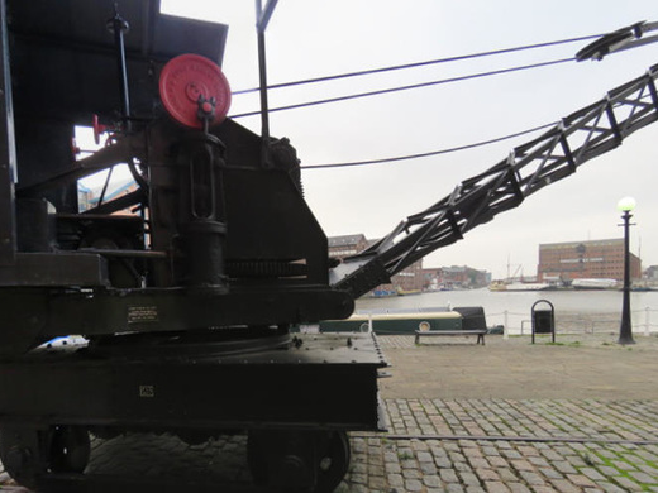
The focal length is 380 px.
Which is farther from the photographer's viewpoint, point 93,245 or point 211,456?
point 211,456

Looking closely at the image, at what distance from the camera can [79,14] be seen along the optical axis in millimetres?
3123

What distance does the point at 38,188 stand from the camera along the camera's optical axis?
246 centimetres

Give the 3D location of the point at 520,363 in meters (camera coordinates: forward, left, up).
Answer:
(8.19, -3.99, -2.45)

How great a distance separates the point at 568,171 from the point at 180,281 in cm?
542

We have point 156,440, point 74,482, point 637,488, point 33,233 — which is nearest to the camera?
point 33,233

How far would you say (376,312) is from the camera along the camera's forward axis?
637 inches

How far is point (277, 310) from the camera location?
2.95m

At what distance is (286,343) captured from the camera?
3394 mm

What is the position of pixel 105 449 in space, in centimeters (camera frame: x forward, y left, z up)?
(403, 245, -222)

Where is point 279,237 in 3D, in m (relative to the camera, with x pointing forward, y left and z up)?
(3.01, 0.40, 0.08)

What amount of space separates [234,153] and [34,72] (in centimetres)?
240

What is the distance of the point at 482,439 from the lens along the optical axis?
4.28m

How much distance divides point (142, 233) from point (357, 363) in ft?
6.69

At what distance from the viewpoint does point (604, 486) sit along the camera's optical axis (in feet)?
11.2

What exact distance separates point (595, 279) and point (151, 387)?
2883 inches

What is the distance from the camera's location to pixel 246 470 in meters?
3.57

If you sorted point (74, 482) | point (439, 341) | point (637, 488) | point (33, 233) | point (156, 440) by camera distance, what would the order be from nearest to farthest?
point (33, 233) → point (74, 482) → point (637, 488) → point (156, 440) → point (439, 341)

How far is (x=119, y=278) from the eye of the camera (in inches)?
110

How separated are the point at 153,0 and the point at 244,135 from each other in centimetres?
137

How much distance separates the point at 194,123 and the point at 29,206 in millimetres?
1144

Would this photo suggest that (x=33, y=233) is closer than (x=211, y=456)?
Yes

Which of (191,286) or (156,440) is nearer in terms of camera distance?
(191,286)
